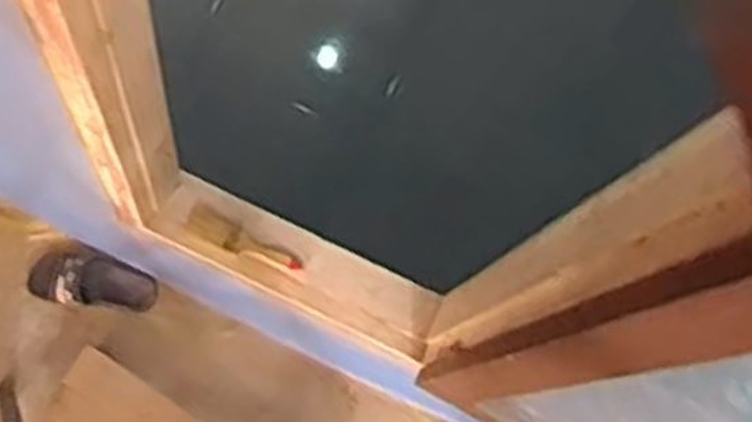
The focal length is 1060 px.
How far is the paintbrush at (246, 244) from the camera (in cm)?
159.7
